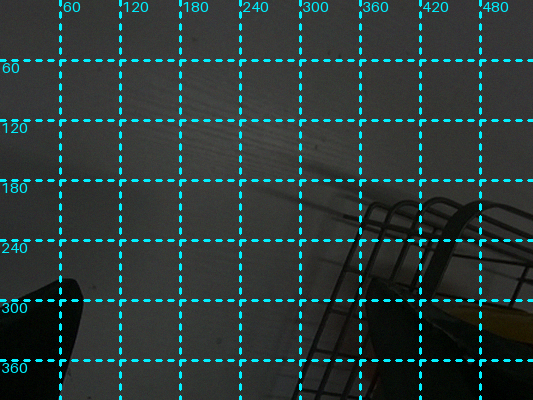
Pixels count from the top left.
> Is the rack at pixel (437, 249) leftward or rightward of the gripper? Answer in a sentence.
Relative to the end effector, the rack at pixel (437, 249) falls on the right.
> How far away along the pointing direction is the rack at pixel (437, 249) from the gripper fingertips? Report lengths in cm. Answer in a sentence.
The fingertips would come level with the rack at pixel (437, 249) after a forward move of 5.5 cm.
